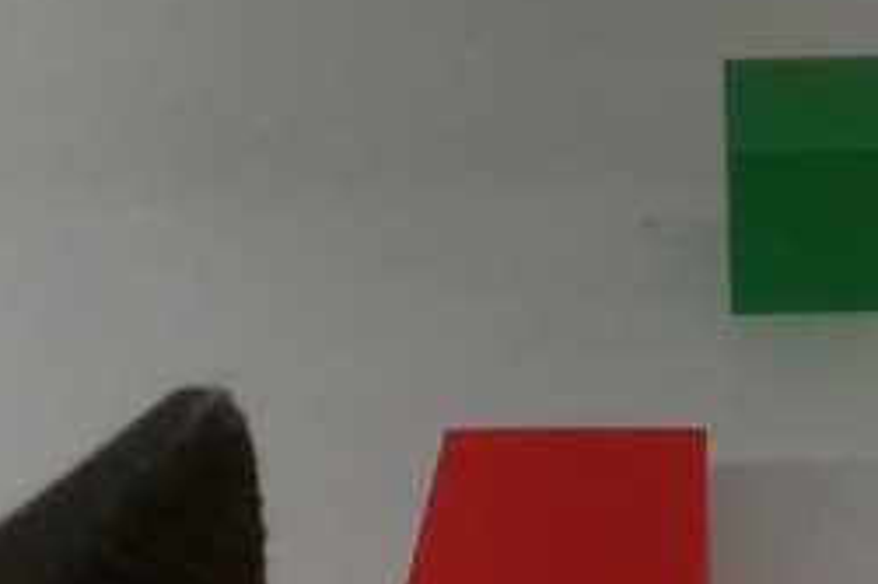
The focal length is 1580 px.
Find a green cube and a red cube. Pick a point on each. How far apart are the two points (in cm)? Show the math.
Green cube: at (827, 183), depth ≈ 39.6 cm
Red cube: at (561, 561), depth ≈ 26.8 cm
Offset in the image plane ≈ 8.2 cm
Depth offset = 39.6 − 26.8 = 12.8 cm
Total distance = √(offset in the image plane² + depth offset²) = √(8.2² + 12.8²) = 15.2 cm
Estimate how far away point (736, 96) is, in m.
0.418
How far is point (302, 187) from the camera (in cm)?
49.2
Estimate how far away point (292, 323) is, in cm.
42.4
